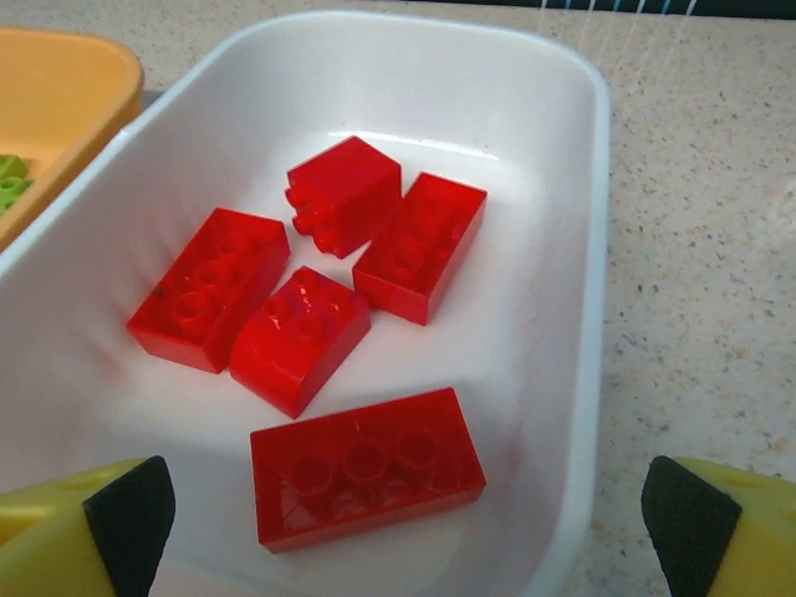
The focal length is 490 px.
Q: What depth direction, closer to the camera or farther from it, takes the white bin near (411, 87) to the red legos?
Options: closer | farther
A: closer
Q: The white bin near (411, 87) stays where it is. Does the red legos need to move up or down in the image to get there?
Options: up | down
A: up
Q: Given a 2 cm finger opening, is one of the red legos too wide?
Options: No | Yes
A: Yes
